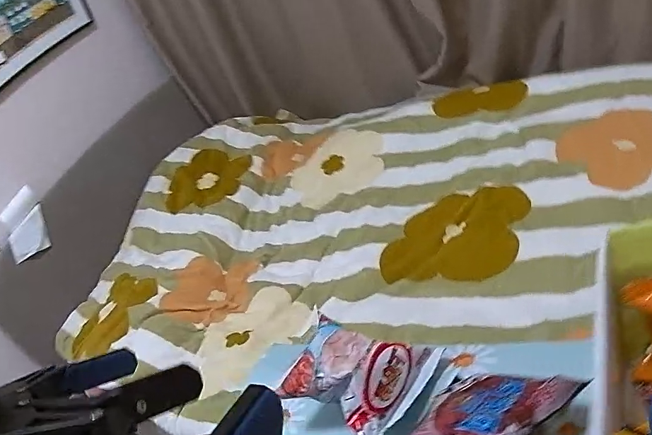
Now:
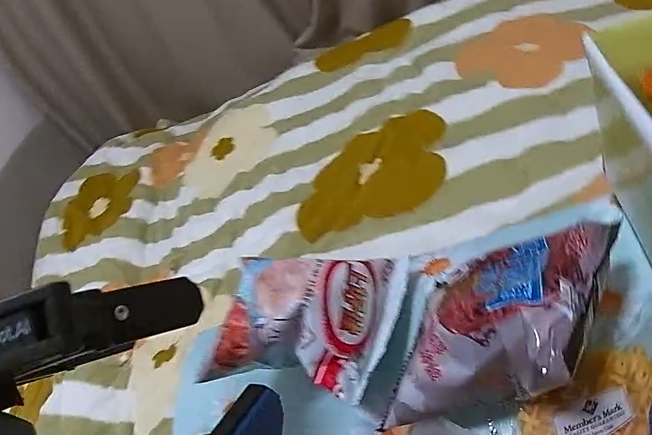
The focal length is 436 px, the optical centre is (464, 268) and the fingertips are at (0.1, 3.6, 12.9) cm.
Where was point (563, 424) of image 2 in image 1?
out of view
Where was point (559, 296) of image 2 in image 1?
out of view
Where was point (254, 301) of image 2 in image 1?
[320, 358]
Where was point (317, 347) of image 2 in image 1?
[354, 402]
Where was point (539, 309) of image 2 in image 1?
out of view
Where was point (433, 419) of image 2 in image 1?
out of view
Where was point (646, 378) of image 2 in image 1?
out of view
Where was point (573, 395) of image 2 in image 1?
out of view
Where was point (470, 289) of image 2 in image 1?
[459, 405]
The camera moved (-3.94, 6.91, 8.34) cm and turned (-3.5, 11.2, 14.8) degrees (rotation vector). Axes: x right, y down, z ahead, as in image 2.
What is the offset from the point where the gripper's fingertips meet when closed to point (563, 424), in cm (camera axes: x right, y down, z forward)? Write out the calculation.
Same point in image 1: out of view, so can't triangulate
Estimated depth ≈ 19.4 cm
Right of the camera ≈ 4.7 cm
Down from the camera ≈ 7.4 cm
From the fingertips = (right, down, depth) - fingertips = (4.7, 7.4, 19.4) - (0.1, 3.6, 12.9) = (4.6, 3.8, 6.5) cm
Is that point where the fingertips would close? no
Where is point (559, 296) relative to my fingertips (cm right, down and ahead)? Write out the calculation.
Same point in image 1: out of view, so can't triangulate
Estimated depth ≈ 16.9 cm
Right of the camera = (x - centre x) × depth / focal length = (559 - 464) × 16.9 / 436 = 3.7 cm
Down from the camera = (y - centre y) × depth / focal length = (296 - 268) × 16.9 / 436 = 1.1 cm
From the fingertips = (right, down, depth) - fingertips = (3.7, 1.1, 16.9) - (0.1, 3.6, 12.9) = (3.6, -2.5, 4.0) cm
Is that point where the fingertips would close? no
